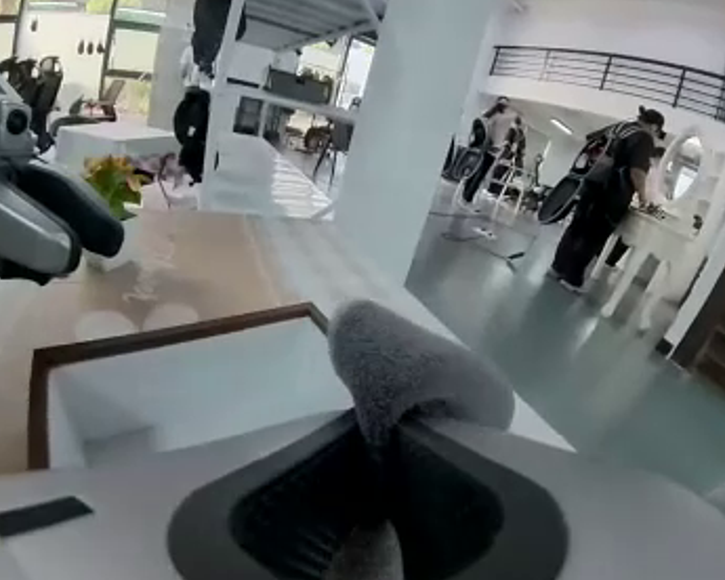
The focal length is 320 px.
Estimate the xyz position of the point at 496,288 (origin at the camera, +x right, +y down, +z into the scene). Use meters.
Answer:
(0.899, 0.002, 2.029)

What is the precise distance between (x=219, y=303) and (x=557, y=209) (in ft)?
7.921

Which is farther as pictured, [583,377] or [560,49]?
[560,49]

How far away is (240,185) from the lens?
128.2 centimetres

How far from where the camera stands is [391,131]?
0.858 metres

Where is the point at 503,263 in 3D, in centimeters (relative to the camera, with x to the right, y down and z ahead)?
(115.8, -20.4, 247.2)

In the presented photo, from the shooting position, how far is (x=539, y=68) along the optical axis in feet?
16.169

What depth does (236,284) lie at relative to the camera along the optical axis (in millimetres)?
434

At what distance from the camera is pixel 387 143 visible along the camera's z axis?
2.893 ft

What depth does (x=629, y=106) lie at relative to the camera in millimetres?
3928

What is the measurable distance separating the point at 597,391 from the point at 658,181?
181.4 cm

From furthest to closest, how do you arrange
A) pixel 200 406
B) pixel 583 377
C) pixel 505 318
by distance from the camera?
1. pixel 505 318
2. pixel 583 377
3. pixel 200 406

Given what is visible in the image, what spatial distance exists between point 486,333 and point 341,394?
1.456 meters

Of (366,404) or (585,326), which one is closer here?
(366,404)

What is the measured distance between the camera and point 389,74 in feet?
2.655

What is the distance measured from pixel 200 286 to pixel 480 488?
0.422 metres

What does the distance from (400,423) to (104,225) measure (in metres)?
0.209

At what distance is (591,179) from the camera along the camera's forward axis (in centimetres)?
178.8

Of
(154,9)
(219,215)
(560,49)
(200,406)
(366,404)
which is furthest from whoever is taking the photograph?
(560,49)

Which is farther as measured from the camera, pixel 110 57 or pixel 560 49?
pixel 560 49

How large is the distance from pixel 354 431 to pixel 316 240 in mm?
563

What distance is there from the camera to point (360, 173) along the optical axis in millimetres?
972

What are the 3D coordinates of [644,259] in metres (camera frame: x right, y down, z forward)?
(1.897, -0.166, 1.703)
